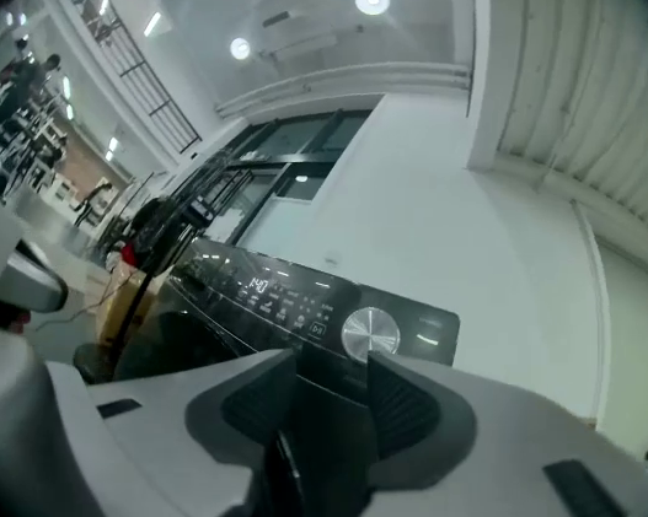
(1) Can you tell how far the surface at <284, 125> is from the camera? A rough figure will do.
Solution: 375cm
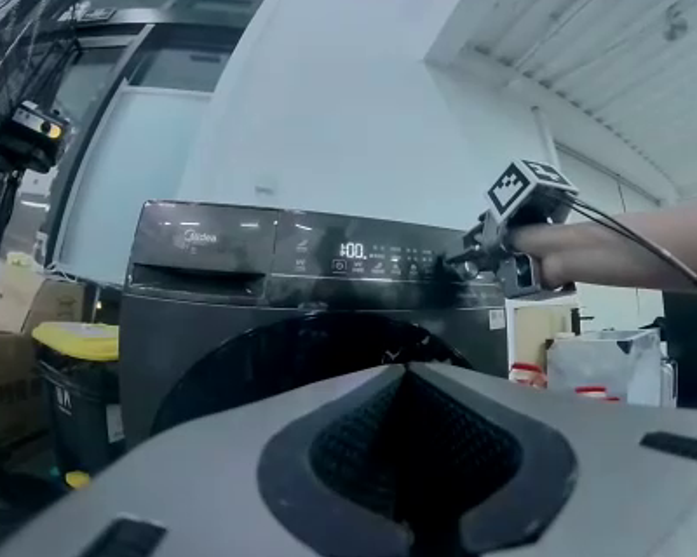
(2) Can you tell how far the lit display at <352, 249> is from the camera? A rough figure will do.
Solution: 36cm
